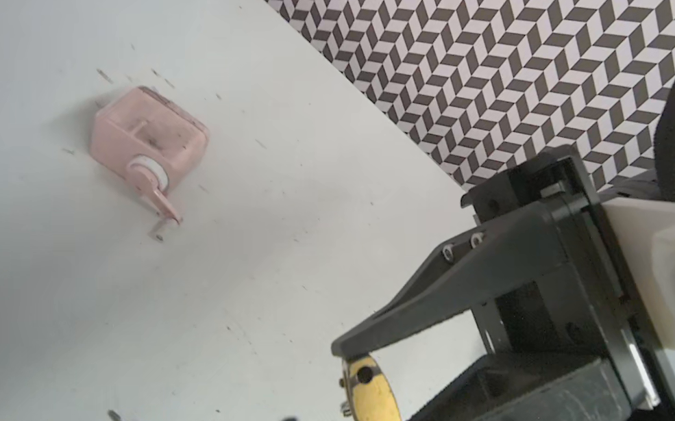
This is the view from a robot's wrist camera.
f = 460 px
how much farther the point at (x=346, y=6) is than the point at (x=639, y=391) = 23.1 in
spatial distance the point at (x=639, y=391) to the point at (x=320, y=77) = 23.7 in
extra camera distance the point at (x=320, y=77) compared to the point at (x=265, y=157) = 5.3 in
the point at (x=440, y=0) distance to camera = 25.4 in
farther one between the point at (x=453, y=83) and the point at (x=143, y=307) = The point at (x=453, y=83)
range the point at (x=265, y=157) to the point at (x=440, y=0) = 13.6 in
